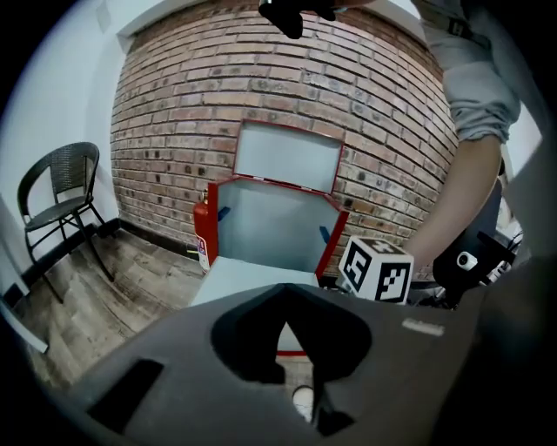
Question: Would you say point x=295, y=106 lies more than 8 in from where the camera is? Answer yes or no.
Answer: yes

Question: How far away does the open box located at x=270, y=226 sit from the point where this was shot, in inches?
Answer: Approximately 20.0 in.

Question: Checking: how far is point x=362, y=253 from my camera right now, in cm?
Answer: 15.1 cm or so.

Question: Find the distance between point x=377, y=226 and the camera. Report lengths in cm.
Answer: Close to 53.7 cm.

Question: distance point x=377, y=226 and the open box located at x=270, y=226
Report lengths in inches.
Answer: I'd say 19.5 in.

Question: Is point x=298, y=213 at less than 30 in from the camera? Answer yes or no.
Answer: yes

